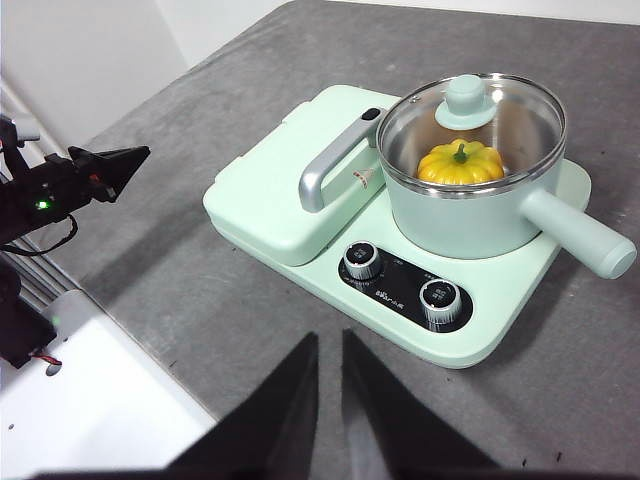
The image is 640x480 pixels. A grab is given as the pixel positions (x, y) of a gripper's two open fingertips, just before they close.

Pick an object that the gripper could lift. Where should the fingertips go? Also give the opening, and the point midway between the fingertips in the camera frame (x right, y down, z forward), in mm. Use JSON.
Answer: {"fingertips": [[409, 306], [474, 302]], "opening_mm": 54, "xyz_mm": [96, 56, 381]}

